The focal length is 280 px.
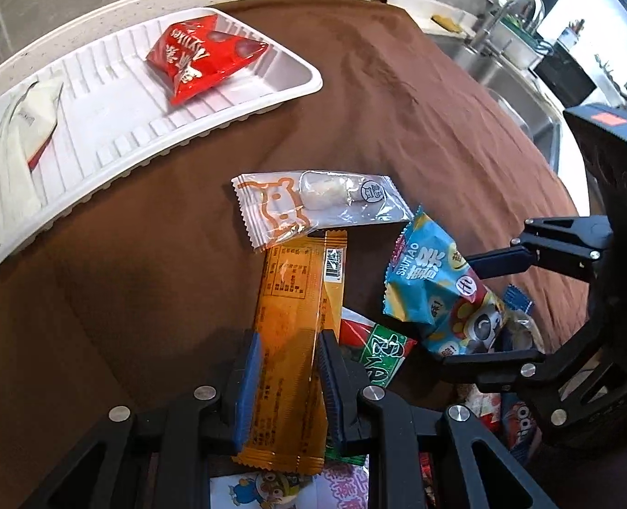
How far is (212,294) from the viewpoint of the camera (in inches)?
5.60

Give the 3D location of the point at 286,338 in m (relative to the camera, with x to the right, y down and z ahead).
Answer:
(-0.013, 0.043, 0.139)

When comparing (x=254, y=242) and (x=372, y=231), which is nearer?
(x=254, y=242)

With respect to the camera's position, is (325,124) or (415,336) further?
(325,124)

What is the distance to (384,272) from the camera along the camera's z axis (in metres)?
0.180

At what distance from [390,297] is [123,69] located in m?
0.294

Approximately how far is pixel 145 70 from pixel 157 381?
0.257 metres

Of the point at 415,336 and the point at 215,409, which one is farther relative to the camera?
the point at 415,336

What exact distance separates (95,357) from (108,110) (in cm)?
18.5

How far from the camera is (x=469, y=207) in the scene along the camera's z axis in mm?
231

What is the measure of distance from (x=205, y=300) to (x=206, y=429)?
0.087 meters

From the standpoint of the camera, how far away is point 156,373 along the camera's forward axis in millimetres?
119

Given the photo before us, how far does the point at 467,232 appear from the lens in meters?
0.220

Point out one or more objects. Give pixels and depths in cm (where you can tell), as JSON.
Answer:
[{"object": "white tray", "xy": [112, 124], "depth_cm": 15.9}, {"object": "white packet", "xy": [15, 147]}, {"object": "green packet", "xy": [380, 349], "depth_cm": 14.0}, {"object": "orange bear", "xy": [320, 201], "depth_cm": 17.4}, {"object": "long orange packet", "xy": [296, 340], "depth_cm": 13.9}, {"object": "red packet", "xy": [200, 59], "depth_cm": 16.9}]

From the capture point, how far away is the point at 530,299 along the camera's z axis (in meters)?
0.220

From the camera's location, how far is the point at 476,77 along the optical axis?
2.315 feet

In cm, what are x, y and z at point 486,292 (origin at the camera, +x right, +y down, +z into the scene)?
(10.6, 2.2, 14.9)

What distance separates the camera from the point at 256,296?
0.151m
